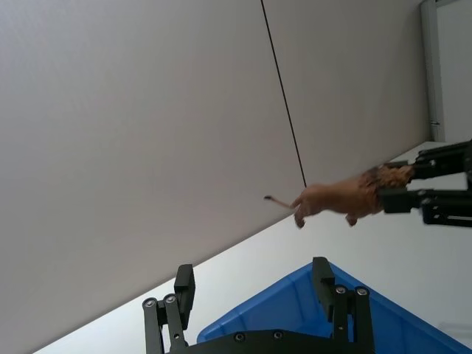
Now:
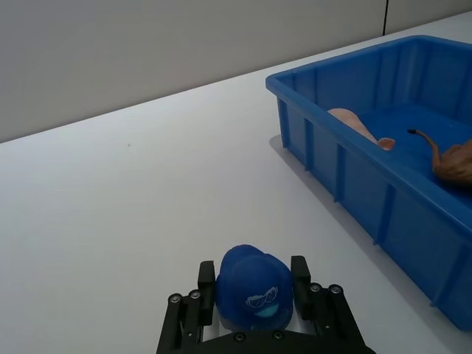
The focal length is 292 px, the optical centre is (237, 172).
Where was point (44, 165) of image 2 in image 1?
out of view
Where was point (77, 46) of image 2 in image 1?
[31, 291]
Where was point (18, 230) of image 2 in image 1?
out of view
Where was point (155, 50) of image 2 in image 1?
[108, 273]
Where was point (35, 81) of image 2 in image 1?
out of view
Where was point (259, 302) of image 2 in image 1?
out of view
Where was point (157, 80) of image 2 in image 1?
[112, 297]
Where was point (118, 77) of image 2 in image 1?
[73, 306]
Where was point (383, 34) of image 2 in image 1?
hidden
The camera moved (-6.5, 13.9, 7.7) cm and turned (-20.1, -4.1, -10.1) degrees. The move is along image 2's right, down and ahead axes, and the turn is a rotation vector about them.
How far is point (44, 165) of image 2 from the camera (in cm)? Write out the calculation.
In image 1: out of view, so can't triangulate
Depth ≈ 32.9 cm
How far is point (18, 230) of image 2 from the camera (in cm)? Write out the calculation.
In image 1: out of view, so can't triangulate
Depth ≈ 24.7 cm
